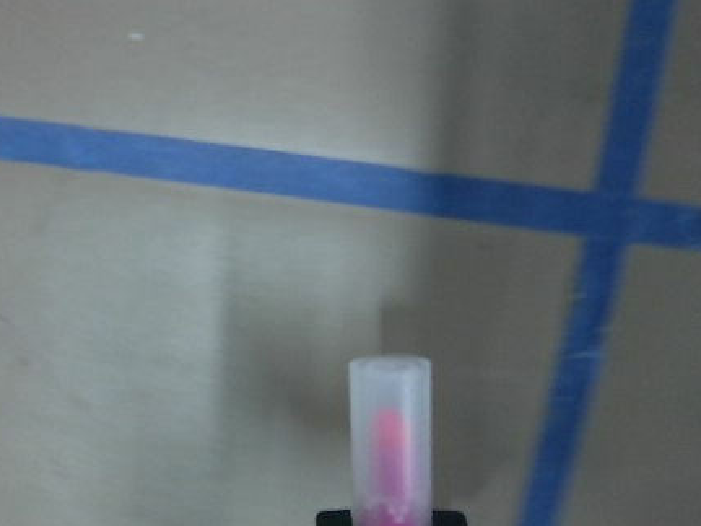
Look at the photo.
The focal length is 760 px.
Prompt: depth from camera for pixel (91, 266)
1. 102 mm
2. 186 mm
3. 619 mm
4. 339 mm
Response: 2

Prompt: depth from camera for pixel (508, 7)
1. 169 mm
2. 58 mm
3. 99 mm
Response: 1

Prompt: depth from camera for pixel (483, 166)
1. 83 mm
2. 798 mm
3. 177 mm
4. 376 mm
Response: 3

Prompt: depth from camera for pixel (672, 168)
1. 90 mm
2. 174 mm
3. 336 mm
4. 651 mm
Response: 2

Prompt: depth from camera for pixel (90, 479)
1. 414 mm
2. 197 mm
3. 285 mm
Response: 2

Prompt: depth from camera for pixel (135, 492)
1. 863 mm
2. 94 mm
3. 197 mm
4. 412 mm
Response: 3

